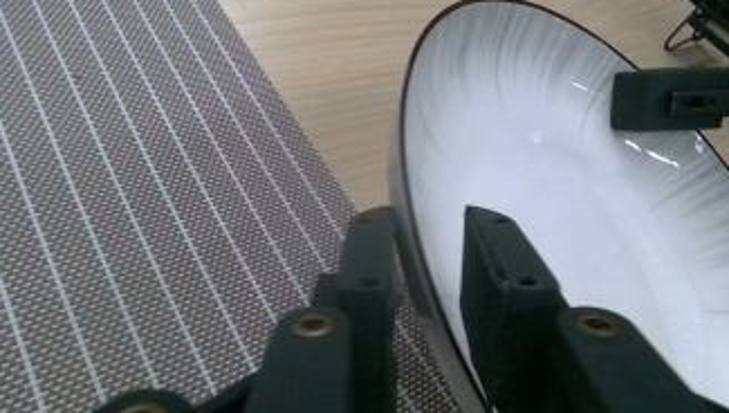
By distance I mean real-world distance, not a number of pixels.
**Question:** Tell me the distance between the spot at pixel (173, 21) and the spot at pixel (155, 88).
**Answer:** 4.6 centimetres.

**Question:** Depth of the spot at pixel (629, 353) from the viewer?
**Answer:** 6.1 centimetres.

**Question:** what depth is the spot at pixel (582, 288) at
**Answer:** 17.4 centimetres.

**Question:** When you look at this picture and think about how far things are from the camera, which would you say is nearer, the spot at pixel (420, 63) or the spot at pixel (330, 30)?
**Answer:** The spot at pixel (420, 63).

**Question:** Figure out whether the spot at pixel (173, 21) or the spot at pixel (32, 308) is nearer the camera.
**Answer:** The spot at pixel (32, 308).

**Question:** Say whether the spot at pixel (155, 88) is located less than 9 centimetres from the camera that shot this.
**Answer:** No.

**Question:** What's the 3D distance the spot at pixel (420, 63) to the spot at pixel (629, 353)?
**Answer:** 11.4 centimetres.

